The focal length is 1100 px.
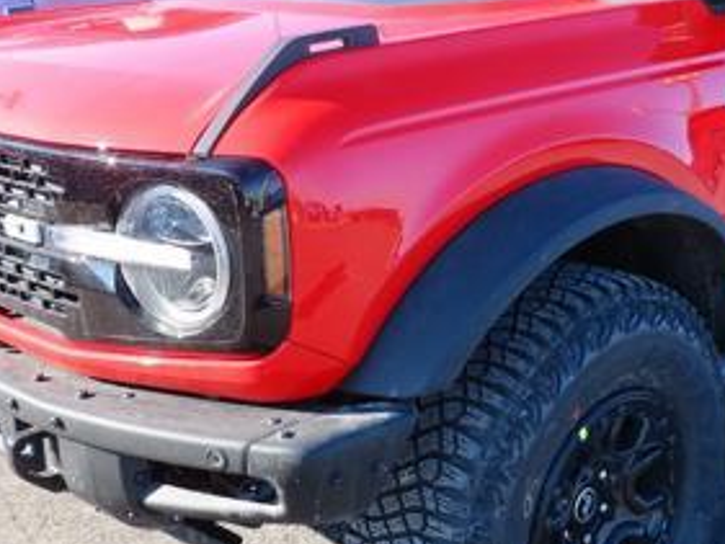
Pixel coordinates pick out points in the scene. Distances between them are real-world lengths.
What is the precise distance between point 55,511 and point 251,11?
5.49 ft

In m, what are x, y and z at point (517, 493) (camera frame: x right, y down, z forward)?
(0.29, 0.42, 2.06)

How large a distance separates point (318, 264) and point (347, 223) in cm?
8

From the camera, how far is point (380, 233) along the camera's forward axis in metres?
1.88

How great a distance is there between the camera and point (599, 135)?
7.20ft

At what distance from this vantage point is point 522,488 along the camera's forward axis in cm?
207

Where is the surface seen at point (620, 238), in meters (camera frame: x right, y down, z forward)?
(0.60, -0.08, 2.52)

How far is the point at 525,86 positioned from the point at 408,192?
368mm

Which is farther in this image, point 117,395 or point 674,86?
point 674,86

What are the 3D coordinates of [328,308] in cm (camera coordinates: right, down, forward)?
(-5, 6, 185)

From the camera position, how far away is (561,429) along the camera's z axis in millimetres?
2122

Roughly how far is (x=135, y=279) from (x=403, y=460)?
589mm

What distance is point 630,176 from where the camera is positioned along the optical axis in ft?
7.33

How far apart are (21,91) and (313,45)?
0.62m

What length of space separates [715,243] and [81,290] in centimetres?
142

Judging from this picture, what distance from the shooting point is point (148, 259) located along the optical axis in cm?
188

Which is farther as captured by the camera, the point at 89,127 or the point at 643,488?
the point at 643,488

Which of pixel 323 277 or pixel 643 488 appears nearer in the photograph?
pixel 323 277

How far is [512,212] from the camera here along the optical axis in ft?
6.67

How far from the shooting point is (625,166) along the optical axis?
2269 millimetres

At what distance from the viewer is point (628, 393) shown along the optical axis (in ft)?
7.56
